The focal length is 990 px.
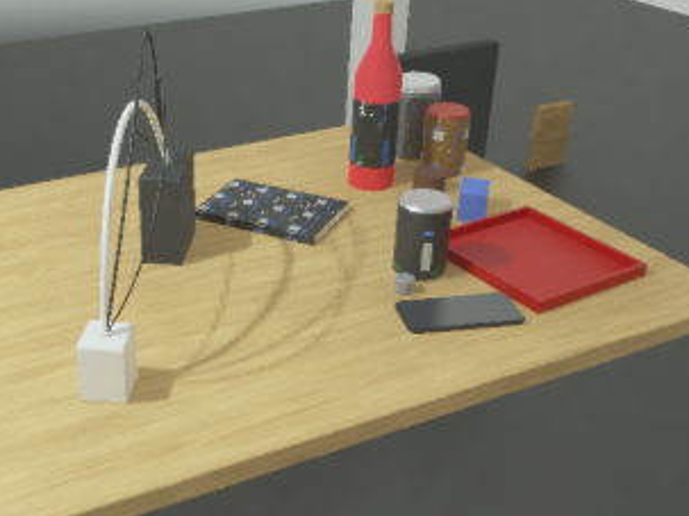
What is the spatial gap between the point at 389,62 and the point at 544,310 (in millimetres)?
478

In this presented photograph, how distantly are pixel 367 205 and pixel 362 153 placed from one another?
0.292 ft

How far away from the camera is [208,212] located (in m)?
1.521

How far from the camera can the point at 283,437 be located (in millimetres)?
1069

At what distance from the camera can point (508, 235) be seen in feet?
5.021

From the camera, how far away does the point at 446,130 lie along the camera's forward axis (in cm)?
167.6

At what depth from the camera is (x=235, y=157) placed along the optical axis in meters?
1.760

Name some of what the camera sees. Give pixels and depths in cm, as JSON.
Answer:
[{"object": "book", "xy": [274, 212], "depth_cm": 153.2}, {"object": "tray", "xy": [540, 258], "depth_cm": 147.0}, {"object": "bottle", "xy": [376, 107], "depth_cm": 159.0}, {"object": "can", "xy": [446, 137], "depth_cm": 168.1}]

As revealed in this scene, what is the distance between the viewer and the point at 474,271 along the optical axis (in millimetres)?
1413

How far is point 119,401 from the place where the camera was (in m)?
1.098

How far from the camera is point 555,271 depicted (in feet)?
4.710

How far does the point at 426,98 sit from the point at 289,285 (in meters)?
0.521

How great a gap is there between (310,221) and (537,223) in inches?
13.72

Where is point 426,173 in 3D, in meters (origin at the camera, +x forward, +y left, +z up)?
(1.652, -0.130, 0.136)

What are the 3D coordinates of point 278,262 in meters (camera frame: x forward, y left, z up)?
(1.422, 0.094, -0.006)
